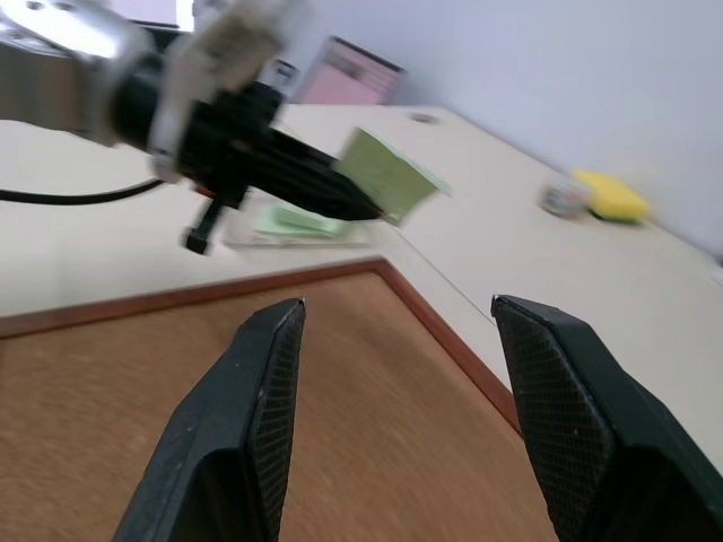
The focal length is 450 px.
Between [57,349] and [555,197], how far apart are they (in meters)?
0.555

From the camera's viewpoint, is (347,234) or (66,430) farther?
(347,234)

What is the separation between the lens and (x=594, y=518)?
0.063 m

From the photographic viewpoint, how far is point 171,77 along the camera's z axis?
0.180 metres

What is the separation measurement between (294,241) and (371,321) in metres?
0.119

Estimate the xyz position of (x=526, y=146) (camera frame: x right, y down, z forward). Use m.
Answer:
(0.305, -0.221, 0.785)

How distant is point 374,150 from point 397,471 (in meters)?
0.163

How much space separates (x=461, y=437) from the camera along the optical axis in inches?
9.87

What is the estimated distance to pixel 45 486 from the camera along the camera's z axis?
0.188 meters

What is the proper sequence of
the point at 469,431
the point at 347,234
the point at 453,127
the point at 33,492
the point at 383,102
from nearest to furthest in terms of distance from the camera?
the point at 33,492 < the point at 469,431 < the point at 347,234 < the point at 453,127 < the point at 383,102

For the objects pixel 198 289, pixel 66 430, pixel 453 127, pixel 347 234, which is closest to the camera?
pixel 66 430

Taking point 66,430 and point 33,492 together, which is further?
point 66,430

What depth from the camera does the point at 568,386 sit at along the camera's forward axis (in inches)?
2.67

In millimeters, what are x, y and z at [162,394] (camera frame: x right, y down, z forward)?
(-104, 67, 236)

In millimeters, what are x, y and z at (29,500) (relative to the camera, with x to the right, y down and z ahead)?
(-136, 96, 183)

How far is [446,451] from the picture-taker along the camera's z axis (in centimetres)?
24.2

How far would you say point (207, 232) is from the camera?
0.207 metres

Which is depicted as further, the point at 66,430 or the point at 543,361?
the point at 66,430

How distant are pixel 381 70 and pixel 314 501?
36.89 inches

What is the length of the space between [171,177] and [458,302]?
24.3cm

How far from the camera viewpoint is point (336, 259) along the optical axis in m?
0.387

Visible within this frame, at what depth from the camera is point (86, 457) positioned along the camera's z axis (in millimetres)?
201

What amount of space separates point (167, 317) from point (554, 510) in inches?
10.31
